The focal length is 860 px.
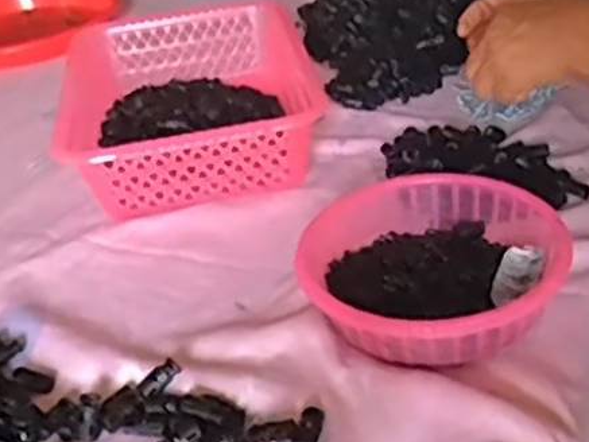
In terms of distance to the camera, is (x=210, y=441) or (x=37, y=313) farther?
(x=37, y=313)

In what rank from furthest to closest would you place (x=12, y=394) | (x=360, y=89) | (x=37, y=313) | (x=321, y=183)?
1. (x=360, y=89)
2. (x=321, y=183)
3. (x=37, y=313)
4. (x=12, y=394)

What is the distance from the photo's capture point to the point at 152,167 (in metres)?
0.666

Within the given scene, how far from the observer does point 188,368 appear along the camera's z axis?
0.526 meters

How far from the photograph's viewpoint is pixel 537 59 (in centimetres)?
64.7

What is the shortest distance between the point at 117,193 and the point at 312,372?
244mm

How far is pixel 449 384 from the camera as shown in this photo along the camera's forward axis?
0.490 metres

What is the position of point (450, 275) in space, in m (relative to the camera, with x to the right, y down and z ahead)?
(0.102, 0.036, 0.558)

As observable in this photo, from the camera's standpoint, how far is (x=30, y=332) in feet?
1.916

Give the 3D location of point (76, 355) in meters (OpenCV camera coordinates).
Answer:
(-0.137, 0.085, 0.557)

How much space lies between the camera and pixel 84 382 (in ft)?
1.767

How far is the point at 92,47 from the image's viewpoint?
841 mm

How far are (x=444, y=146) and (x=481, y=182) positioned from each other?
0.389 ft

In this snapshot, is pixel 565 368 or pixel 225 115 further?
pixel 225 115

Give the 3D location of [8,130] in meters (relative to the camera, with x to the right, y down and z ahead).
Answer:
(-0.272, -0.087, 0.850)

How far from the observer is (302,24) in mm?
992

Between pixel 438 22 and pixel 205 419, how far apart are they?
0.546m

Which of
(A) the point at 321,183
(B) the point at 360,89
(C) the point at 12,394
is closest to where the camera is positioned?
(C) the point at 12,394

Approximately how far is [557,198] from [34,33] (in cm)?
70.6

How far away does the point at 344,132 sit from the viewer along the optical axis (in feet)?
2.519

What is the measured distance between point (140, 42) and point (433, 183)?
0.395 meters

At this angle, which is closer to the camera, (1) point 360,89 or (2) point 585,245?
(2) point 585,245

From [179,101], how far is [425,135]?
9.02 inches
